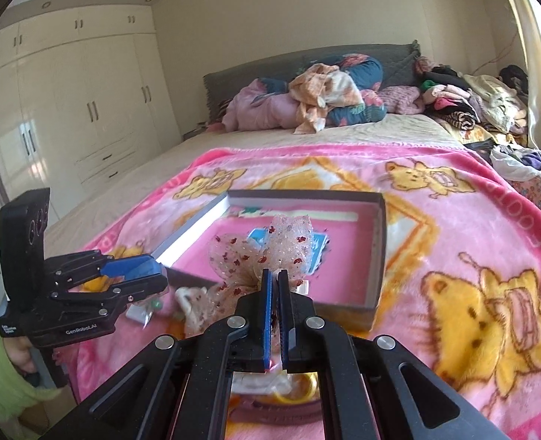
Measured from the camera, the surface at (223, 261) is 16 cm away.
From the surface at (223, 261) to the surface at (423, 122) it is 131 cm.
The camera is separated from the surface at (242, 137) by 132 cm.
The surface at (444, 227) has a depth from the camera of 27 cm.
